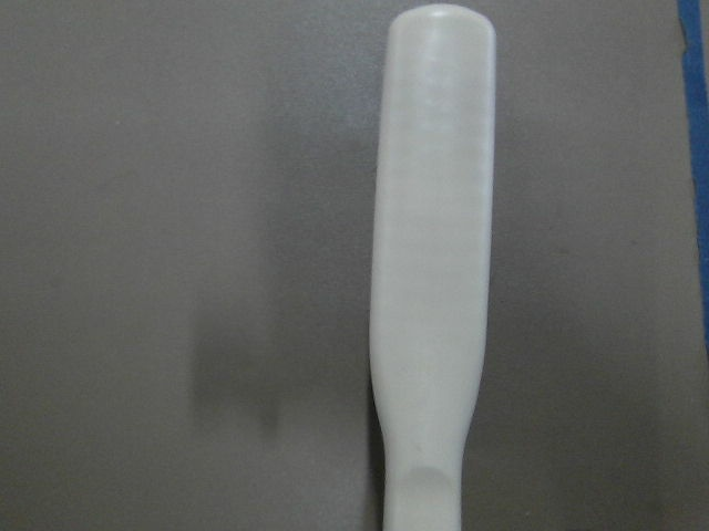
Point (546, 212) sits 0.227 m from the camera.
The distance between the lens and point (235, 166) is 0.236 m.
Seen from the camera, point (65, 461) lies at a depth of 0.223 m.
